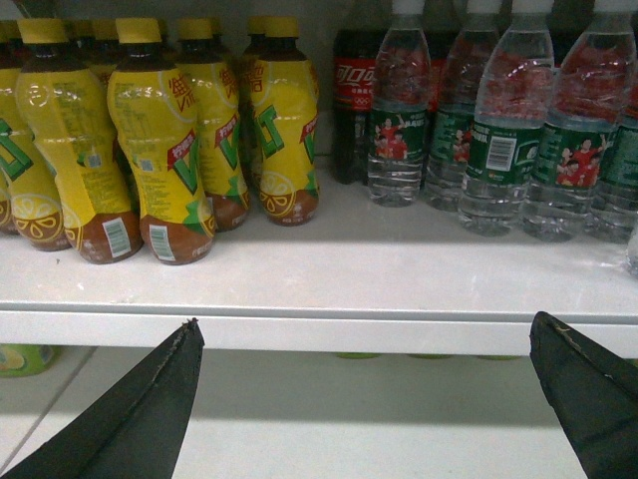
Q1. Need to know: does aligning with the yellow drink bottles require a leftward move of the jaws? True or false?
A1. true

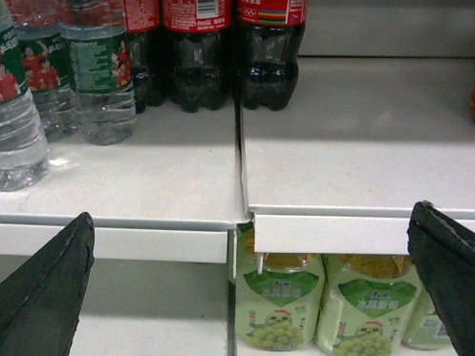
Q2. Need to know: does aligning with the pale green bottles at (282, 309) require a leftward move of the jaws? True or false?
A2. false

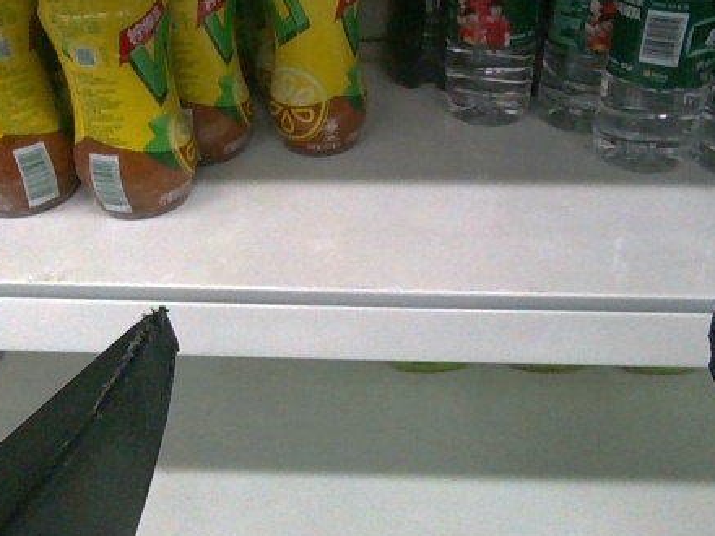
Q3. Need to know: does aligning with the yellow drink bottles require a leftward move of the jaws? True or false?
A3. true

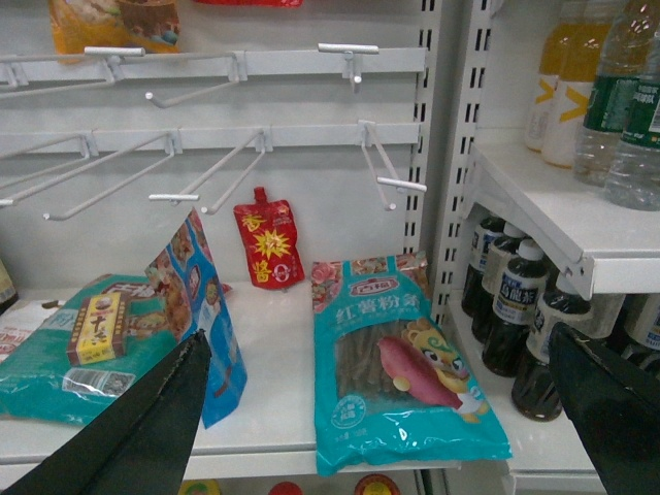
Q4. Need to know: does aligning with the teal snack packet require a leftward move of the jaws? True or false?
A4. false

